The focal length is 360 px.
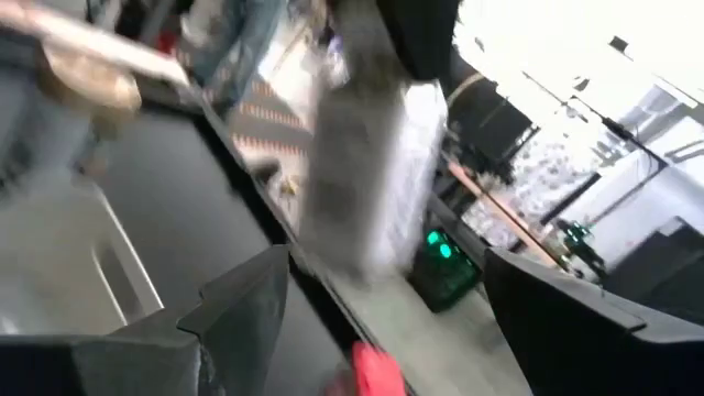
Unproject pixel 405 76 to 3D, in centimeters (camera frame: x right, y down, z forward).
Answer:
(1.8, -4.4, 12.8)

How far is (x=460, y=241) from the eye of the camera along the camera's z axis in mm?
2696

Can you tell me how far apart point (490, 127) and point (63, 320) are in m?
3.161

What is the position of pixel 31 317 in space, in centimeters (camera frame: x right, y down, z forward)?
(-20.1, 7.3, 21.8)

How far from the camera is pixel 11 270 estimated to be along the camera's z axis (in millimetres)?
224

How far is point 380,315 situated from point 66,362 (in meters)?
2.184

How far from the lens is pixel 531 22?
303.9 cm

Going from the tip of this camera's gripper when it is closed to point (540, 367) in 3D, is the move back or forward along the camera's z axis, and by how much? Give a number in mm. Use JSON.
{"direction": "back", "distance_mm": 29}

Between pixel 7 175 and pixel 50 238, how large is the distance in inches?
3.70

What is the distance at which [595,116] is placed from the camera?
296.0 centimetres

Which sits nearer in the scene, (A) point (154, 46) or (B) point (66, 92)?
(B) point (66, 92)

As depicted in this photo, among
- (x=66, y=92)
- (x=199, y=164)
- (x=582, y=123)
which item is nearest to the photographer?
(x=66, y=92)

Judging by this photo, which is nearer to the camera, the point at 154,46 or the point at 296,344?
the point at 296,344

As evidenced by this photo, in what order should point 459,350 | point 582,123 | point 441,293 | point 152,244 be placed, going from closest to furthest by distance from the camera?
point 152,244 → point 459,350 → point 441,293 → point 582,123

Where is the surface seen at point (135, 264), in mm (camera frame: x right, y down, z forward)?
(-128, 37, 204)

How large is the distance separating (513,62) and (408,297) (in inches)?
88.60

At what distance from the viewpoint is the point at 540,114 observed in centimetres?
309.7

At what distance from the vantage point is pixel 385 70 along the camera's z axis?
131 mm

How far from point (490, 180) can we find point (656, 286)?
1862 mm

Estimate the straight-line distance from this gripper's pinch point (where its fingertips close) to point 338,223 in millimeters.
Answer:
41

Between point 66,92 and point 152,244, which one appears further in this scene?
point 152,244

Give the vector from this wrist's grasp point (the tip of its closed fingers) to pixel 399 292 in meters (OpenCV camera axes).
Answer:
(0.296, 0.629, 2.395)

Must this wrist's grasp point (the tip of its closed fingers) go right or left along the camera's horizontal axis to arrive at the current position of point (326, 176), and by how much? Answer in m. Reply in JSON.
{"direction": "left", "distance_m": 0.023}

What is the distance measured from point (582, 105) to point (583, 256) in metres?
1.380

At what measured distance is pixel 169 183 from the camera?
40.5 centimetres

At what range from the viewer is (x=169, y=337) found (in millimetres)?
55

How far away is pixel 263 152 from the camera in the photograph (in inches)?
103.97
